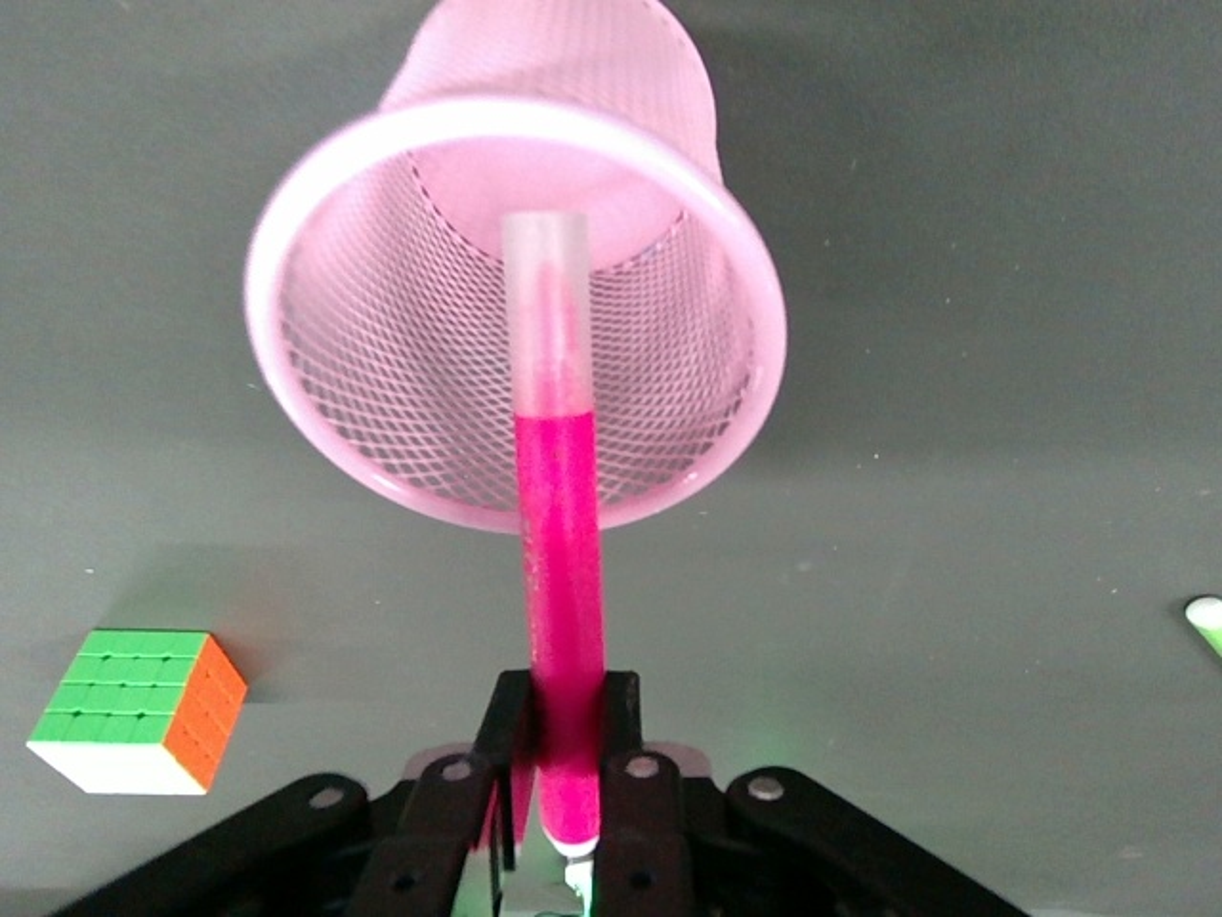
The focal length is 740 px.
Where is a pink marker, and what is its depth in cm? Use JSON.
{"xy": [545, 243], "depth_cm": 12.2}
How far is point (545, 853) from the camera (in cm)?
61.5
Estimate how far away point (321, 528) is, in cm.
31.0
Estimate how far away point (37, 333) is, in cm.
23.9
